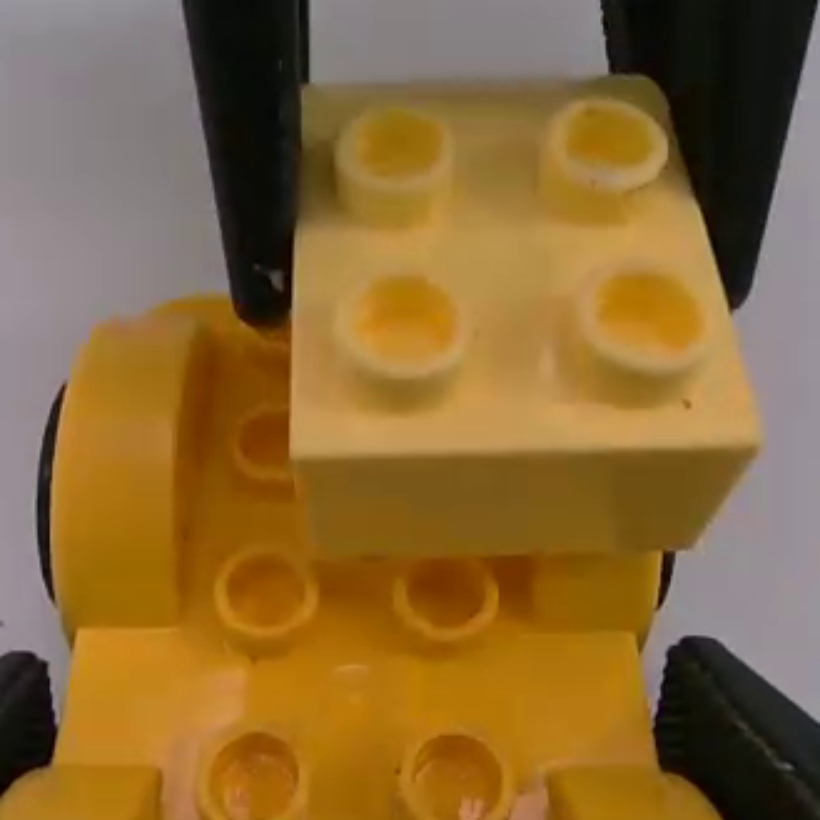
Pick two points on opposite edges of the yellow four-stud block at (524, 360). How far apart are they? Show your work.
Real size: about 4.1 cm
Endpoints: (516, 83), (530, 554)
Size in pixels = sqrt((530 - 516)^2 + (554 - 83)^2) = 471 px
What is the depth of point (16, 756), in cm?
8.2
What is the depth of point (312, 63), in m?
0.184
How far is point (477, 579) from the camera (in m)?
0.090
